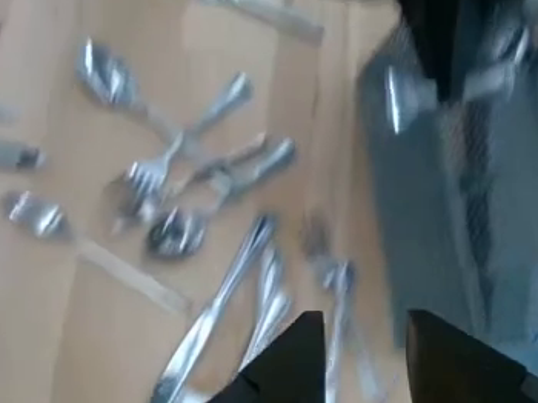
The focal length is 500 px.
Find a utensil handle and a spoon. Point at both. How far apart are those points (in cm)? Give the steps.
Utensil handle: pixel (92, 253), depth ≈ 40.8 cm
Spoon: pixel (174, 240), depth ≈ 43.0 cm
Offset across the image ≈ 6.2 cm
Depth offset = 43.0 - 40.8 = 2.2 cm
Distance = √(offset across the image² + depth offset²) = √(6.2² + 2.2²) = 6.6 cm
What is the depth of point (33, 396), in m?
0.37
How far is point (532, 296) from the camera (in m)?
0.42
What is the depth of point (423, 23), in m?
0.29
